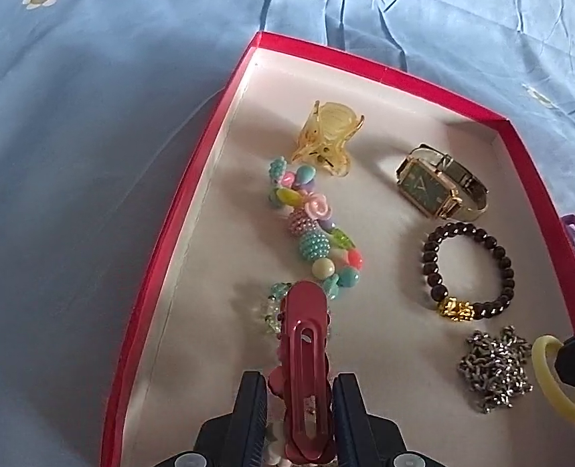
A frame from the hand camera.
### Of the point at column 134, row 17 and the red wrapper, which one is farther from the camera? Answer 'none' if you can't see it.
none

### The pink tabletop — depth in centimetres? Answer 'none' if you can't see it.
none

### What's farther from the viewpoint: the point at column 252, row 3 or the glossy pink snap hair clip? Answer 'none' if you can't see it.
Looks like the point at column 252, row 3.

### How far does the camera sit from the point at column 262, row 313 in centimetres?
Somewhere near 16.1 cm.

